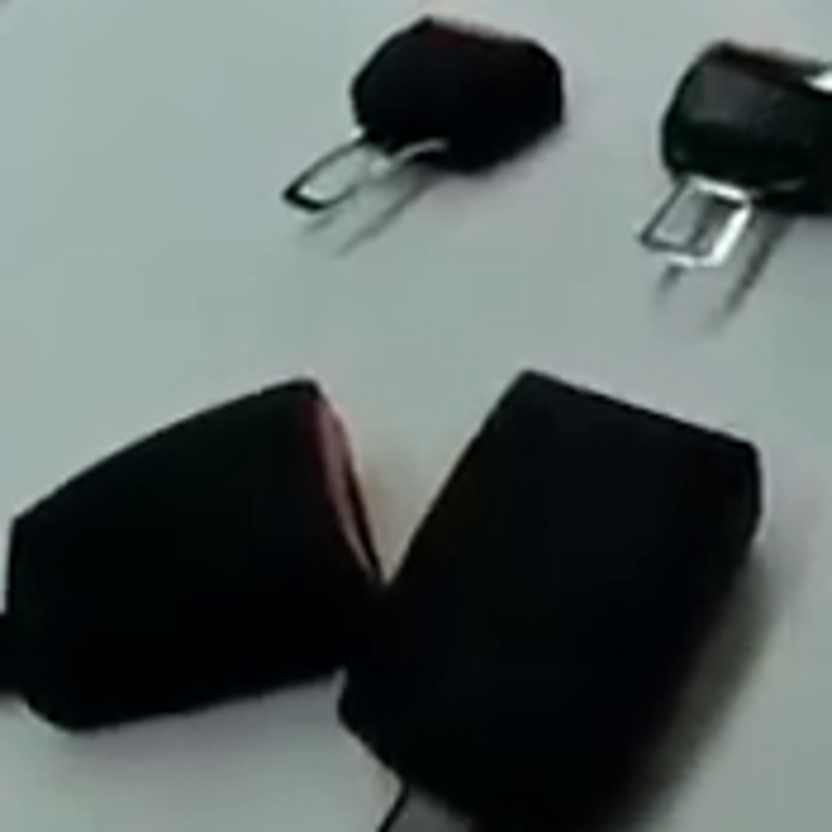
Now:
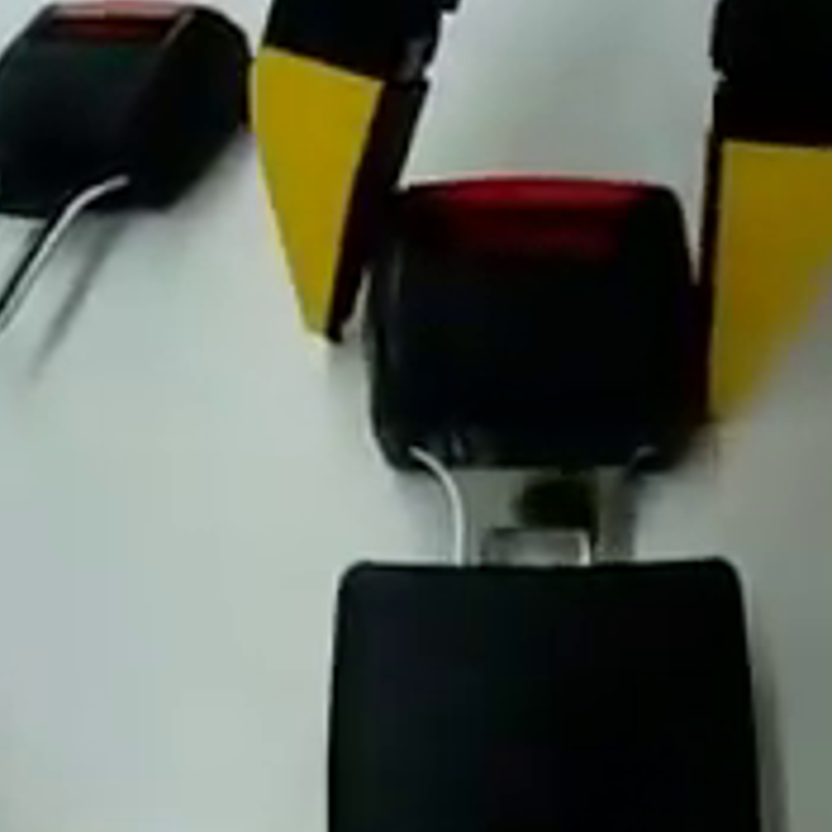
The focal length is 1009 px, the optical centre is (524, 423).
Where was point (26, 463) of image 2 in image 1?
[321, 303]
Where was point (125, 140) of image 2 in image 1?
[453, 117]
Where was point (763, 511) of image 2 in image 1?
[814, 462]
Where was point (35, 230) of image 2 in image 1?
[376, 161]
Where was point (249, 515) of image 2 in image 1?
[458, 369]
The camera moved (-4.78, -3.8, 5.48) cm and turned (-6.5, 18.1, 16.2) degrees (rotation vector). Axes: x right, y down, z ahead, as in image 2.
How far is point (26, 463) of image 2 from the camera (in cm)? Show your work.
Match in image 1: (321, 303)
Lens distortion: too large to triangulate
Depth ≈ 16.4 cm
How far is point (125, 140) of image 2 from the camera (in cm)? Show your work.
Match in image 1: (453, 117)
Lens distortion: too large to triangulate
Depth ≈ 18.6 cm
